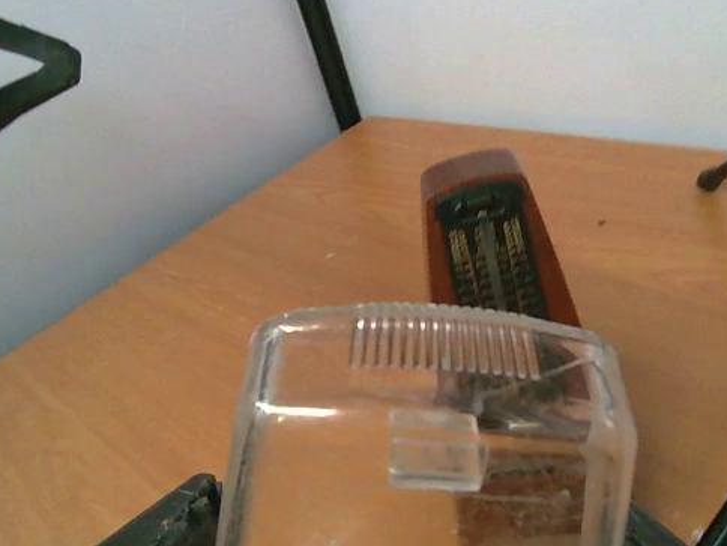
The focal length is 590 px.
the surface at x=220, y=343 distance from lens: 20.7 inches
distance the surface at x=564, y=26 to the surface at x=20, y=124: 22.9 inches
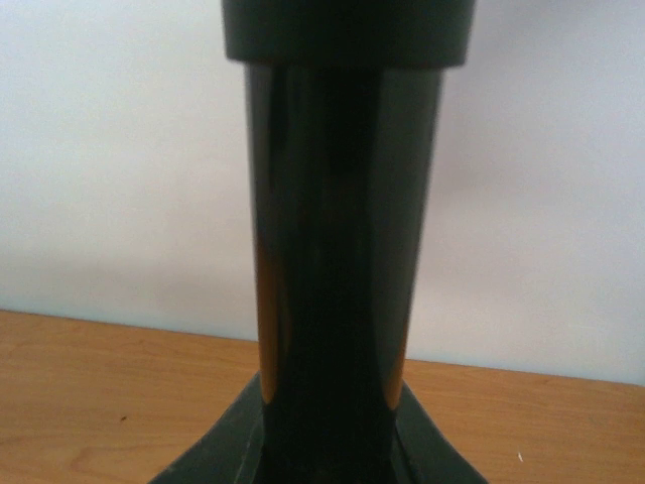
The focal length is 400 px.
the surface at x=263, y=393 distance from lens: 2.9 inches
distance the surface at x=575, y=41 to the surface at x=139, y=280: 22.9 inches
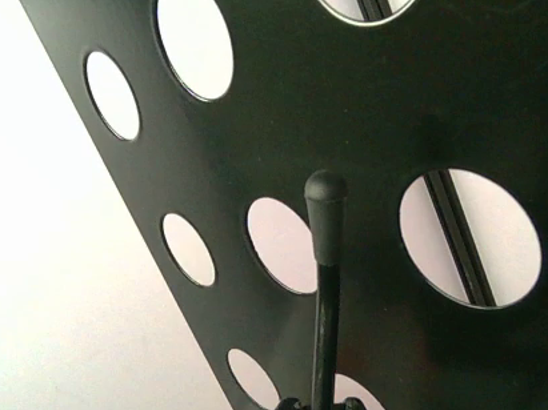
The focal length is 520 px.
the surface at x=31, y=261 distance from lens: 23.2 inches
distance the surface at x=163, y=246 to the surface at x=94, y=17: 2.5 inches
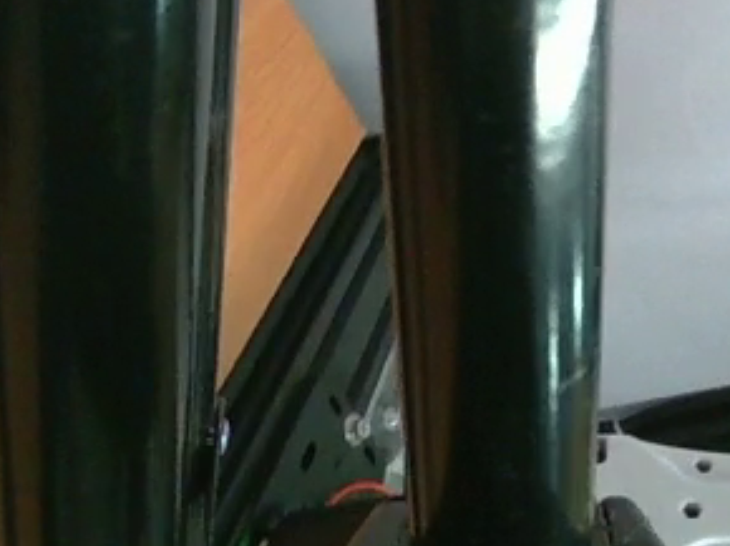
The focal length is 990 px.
the surface at x=336, y=283 distance from lens: 20.9 inches
distance the surface at x=494, y=383 to the surface at x=643, y=544: 0.9 inches
